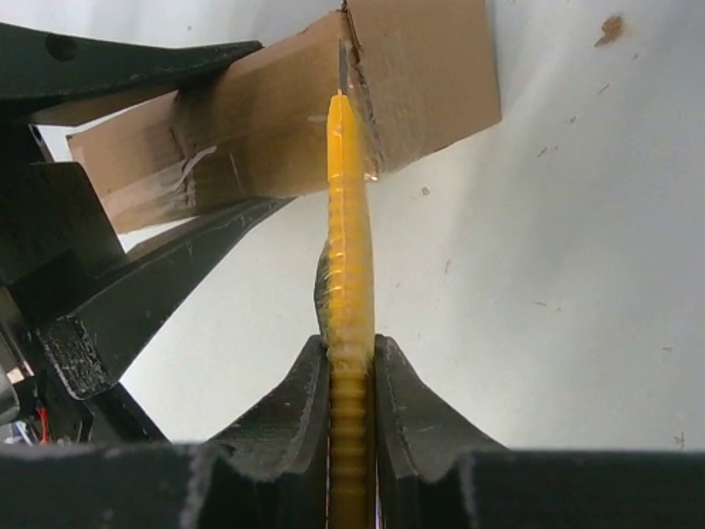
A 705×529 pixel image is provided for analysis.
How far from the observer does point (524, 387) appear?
23.1 cm

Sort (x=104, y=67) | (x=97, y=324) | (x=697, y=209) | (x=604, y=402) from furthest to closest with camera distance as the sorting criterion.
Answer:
1. (x=604, y=402)
2. (x=697, y=209)
3. (x=104, y=67)
4. (x=97, y=324)

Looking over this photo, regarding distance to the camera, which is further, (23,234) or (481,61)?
(481,61)

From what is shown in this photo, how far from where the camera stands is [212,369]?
36.9 centimetres

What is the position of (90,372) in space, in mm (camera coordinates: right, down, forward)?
(-65, 27, 137)

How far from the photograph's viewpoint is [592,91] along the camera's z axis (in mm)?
210

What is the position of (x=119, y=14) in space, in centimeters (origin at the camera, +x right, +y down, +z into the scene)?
(-17.5, -18.8, 42.3)

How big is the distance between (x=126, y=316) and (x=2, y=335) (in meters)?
0.030

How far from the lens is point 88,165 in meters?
0.257

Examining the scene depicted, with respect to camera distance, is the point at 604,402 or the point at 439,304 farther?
the point at 439,304

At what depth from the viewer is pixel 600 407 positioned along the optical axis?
0.211 meters

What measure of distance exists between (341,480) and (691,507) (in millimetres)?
85

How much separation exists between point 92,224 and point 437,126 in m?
0.127

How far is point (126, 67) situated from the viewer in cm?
16.9

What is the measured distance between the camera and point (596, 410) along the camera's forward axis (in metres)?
0.212

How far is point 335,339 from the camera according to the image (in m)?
0.125

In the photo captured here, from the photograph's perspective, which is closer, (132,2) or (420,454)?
(420,454)

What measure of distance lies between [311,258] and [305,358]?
18.7 centimetres

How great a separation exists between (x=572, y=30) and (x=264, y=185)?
0.434 feet

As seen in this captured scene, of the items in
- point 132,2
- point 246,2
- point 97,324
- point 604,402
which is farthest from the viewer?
point 132,2

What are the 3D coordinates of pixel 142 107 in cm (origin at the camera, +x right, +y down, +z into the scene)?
(-8.4, -6.3, 22.5)

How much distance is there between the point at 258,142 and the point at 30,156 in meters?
0.070

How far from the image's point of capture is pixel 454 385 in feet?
0.827
